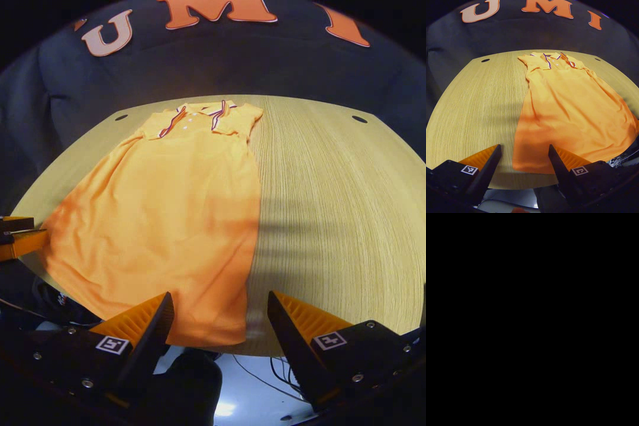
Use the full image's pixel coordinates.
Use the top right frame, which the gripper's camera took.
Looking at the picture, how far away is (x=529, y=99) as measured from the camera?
0.780 feet

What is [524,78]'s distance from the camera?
30.7 centimetres

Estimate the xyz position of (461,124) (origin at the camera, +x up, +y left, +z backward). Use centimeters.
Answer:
(-5.0, 17.2, -18.0)

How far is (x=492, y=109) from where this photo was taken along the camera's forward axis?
0.217 m

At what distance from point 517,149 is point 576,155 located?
10.1 cm

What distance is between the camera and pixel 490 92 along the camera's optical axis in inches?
10.23

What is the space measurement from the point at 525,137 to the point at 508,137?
34 mm

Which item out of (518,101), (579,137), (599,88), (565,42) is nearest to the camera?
(579,137)

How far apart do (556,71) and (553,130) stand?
0.848 feet

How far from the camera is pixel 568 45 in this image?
56.8 cm

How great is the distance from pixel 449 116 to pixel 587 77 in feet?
1.647

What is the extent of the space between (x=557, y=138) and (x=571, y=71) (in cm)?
30.5

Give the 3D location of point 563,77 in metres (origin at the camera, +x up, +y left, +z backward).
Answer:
(0.112, -0.108, -0.303)

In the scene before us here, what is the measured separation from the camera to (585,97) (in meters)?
0.242

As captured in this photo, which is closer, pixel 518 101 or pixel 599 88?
pixel 518 101

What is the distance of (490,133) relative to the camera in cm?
17.4

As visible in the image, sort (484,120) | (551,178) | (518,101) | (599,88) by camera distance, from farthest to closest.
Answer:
(599,88) → (518,101) → (484,120) → (551,178)

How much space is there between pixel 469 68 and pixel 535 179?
0.594m

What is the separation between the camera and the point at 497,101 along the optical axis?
0.768 ft

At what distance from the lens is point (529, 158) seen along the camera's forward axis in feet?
0.465

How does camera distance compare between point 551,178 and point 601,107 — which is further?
point 601,107

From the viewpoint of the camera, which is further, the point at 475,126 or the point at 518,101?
the point at 518,101

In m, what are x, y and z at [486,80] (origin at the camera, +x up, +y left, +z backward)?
(0.109, 0.167, -0.305)
